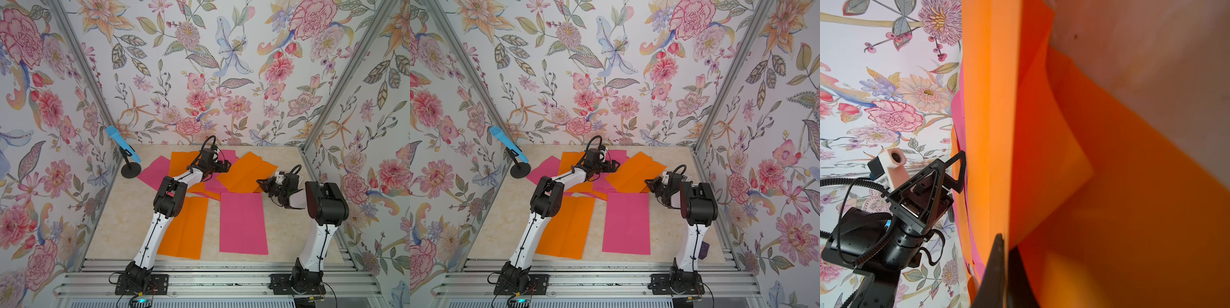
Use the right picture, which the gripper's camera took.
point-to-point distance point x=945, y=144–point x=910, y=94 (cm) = 29.9
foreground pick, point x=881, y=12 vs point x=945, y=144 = point x=881, y=12
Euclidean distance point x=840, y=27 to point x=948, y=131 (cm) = 36.9
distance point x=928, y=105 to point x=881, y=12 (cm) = 22.1
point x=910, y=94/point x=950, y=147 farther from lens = point x=950, y=147
